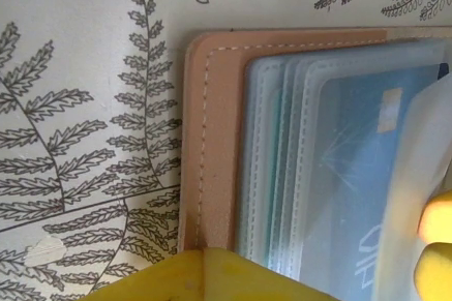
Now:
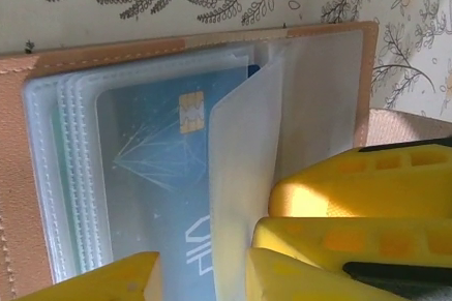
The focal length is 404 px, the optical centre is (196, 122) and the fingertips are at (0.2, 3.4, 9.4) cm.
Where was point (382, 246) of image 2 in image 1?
out of view
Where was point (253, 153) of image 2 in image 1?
[431, 162]
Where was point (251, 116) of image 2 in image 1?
[436, 121]
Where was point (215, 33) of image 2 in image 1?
[408, 27]
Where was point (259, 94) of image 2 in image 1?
[448, 97]
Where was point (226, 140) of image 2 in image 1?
[410, 144]
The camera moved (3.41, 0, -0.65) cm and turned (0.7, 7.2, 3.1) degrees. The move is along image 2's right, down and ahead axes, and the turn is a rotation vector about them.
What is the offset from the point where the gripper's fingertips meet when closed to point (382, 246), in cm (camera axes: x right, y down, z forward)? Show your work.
In image 1: out of view, so can't triangulate
Estimated depth ≈ 9.8 cm
Right of the camera = (x - centre x) × depth / focal length = (382 - 196) × 9.8 / 404 = 4.5 cm
Down from the camera = (y - centre y) × depth / focal length = (246 - 122) × 9.8 / 404 = 3.0 cm
Offset = (right, down, depth) - fingertips = (4.5, 3.0, 9.8) - (0.2, 3.4, 9.4) = (4.3, -0.4, 0.4) cm
If I closed now, would that point be between the fingertips? maybe
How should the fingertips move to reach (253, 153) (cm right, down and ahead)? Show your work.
In image 1: (431, 162)
Lens distortion: small
Without the rotation = (431, 162) rotated by (-0.7, -7.2, -3.1) degrees = (369, 154)
Parallax in x = 369 - 253 = 116 px
Pixels from centre = 369 - 196 = 173 px
Depth = (focal length × move right - pixels from centre × move ahead) / parallax = (404 × 3.41 - 173 × (-0.65)) / 116 = (1377.64 - (-112.45)) / 116 = 1490.09 / 116 = 12.8 cm
Right of the camera = (x - centre x) × depth / focal length = (253 - 196) × 12.8 / 404 = 1.8 cm
Down from the camera = (y - centre y) × depth / focal length = (153 - 122) × 12.8 / 404 = 1.0 cm
Offset = (right, down, depth) - fingertips = (1.8, 1.0, 12.8) - (0.2, 3.4, 9.4) = (1.6, -2.4, 3.4) cm
If I closed now, would that point be between the fingertips? no
